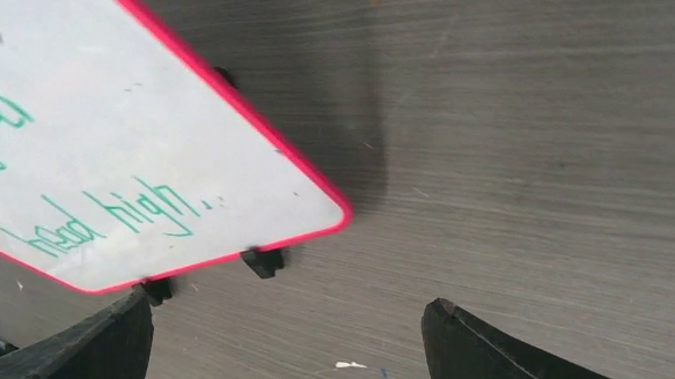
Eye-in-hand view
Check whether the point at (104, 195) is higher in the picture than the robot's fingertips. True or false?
True.
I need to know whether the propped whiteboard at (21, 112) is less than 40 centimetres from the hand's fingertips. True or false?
True.
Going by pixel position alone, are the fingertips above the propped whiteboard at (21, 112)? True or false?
False.
